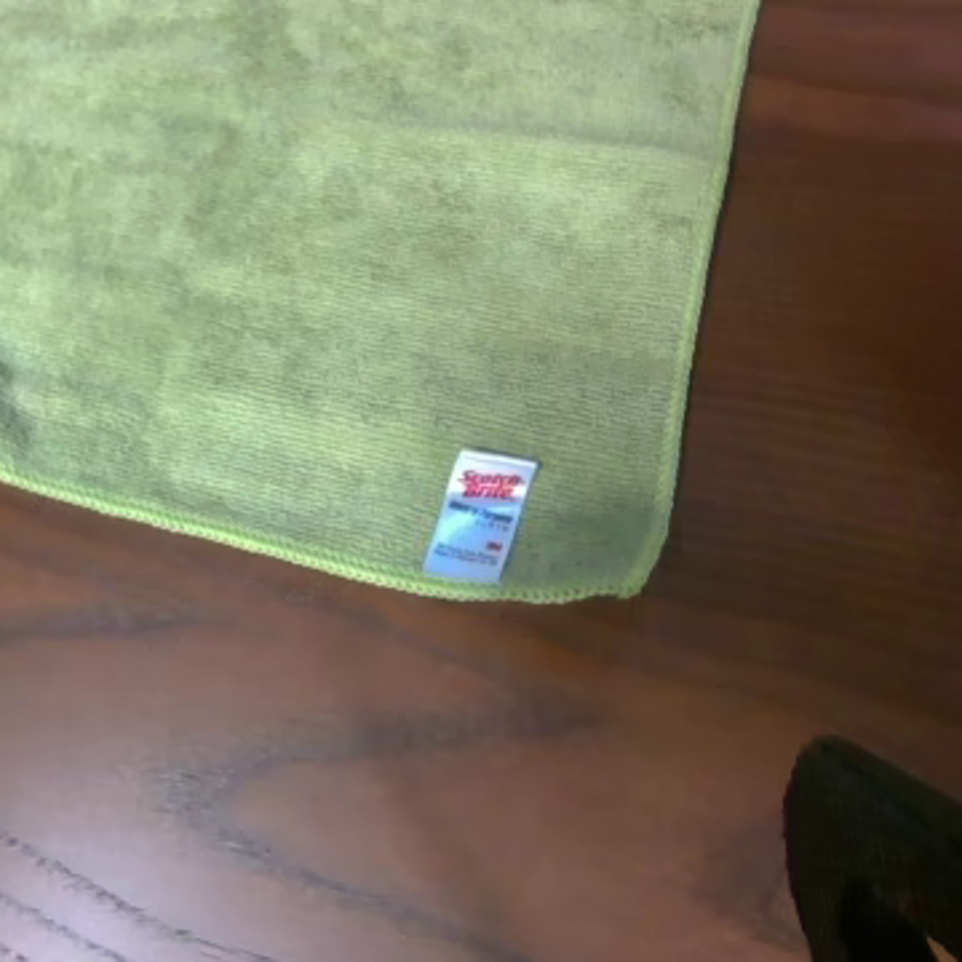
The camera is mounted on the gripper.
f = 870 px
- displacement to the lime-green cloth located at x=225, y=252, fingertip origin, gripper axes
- 4.4 centimetres left / 2.3 centimetres up / 19.8 centimetres forward
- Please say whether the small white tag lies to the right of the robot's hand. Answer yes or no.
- Yes
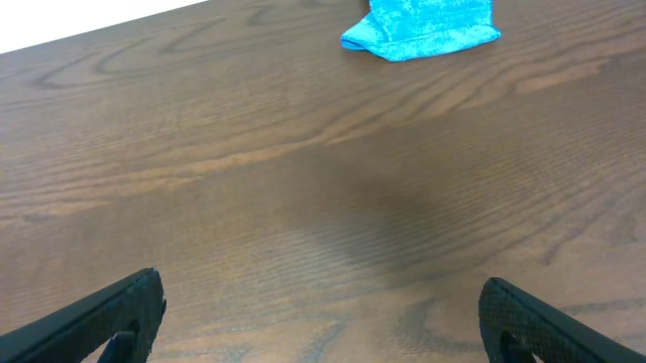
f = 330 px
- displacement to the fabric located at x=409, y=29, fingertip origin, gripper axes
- 11.0 centimetres right / 7.3 centimetres up / 38.4 centimetres forward
